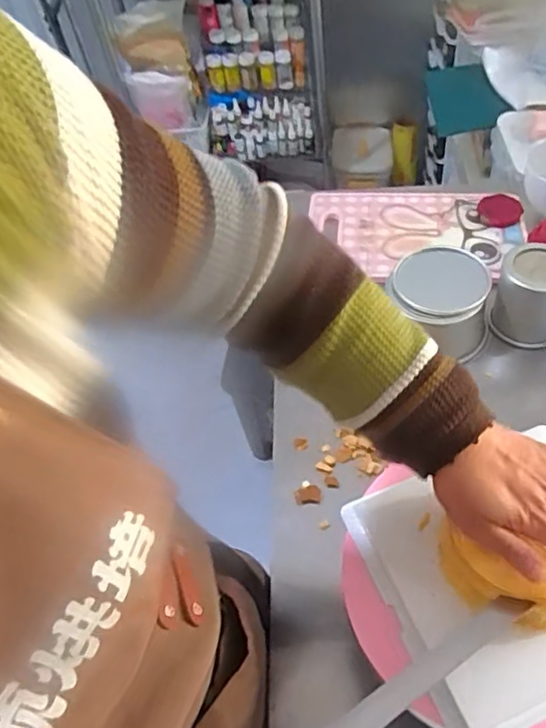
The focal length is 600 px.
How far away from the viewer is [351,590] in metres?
0.49

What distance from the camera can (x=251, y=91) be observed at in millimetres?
1802

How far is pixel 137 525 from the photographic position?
0.30 metres

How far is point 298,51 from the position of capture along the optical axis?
71.28 inches

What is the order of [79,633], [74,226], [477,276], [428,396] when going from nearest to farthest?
[79,633], [74,226], [428,396], [477,276]

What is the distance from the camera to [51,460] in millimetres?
272

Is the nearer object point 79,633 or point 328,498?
point 79,633

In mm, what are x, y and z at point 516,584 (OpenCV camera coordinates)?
(177, 162, 393)

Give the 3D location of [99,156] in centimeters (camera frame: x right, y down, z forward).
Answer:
(-7.7, -9.3, 31.7)

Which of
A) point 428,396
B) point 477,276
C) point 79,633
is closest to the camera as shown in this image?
point 79,633

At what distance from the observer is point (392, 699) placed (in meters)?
0.38

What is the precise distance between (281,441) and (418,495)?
26.0 cm

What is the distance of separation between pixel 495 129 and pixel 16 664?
4.011 feet

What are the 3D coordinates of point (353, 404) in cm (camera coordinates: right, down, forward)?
(6.6, 3.6, 46.7)

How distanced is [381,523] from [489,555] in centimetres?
12.4

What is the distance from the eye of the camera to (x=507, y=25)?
141.7 centimetres

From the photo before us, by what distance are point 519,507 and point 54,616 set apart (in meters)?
0.30

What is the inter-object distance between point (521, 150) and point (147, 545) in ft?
3.40

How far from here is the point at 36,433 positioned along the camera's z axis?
0.27 m

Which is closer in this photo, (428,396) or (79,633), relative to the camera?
(79,633)

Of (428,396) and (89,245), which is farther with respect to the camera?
(428,396)

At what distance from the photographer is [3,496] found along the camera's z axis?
259mm

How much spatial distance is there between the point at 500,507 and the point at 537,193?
2.271ft
